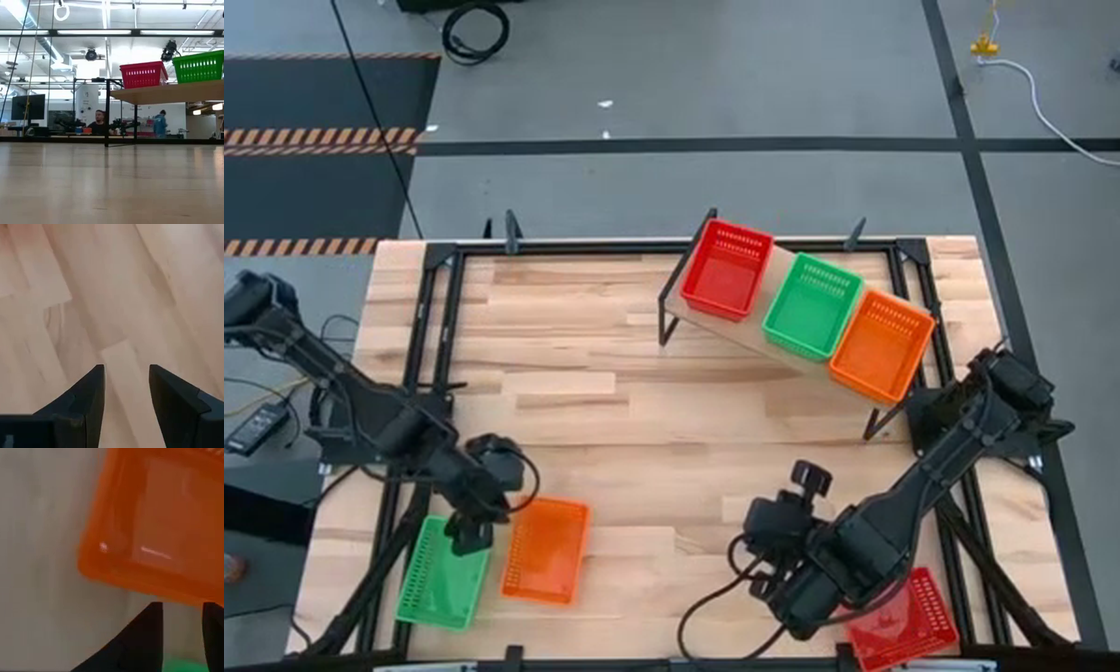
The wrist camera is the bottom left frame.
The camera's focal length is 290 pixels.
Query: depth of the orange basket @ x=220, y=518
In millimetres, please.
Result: 210 millimetres
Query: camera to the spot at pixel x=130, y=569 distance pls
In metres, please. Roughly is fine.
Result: 0.19 metres
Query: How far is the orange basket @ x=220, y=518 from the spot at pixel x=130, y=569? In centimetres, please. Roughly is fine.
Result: 8 centimetres
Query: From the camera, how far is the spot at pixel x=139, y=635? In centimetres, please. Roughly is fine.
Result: 7 centimetres
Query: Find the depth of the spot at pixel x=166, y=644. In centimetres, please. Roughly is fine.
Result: 21 centimetres
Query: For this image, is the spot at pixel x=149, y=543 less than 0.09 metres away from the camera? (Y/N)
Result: N
